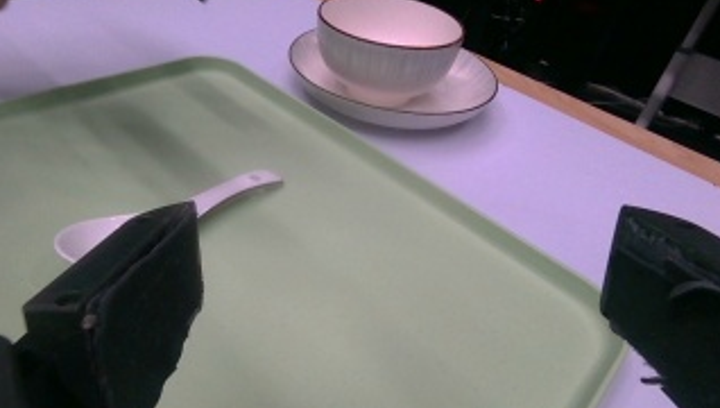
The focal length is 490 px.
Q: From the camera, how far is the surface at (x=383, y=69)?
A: 353 mm, roughly.
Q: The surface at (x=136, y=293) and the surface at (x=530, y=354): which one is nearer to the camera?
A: the surface at (x=136, y=293)
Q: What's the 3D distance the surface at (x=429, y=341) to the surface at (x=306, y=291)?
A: Approximately 65 mm.
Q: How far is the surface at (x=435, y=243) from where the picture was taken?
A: About 293 mm from the camera.
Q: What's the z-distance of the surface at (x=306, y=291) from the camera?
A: It's roughly 251 mm from the lens.
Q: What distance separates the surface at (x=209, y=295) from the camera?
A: Looks like 239 mm.
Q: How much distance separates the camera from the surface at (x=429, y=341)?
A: It's roughly 238 mm from the lens.
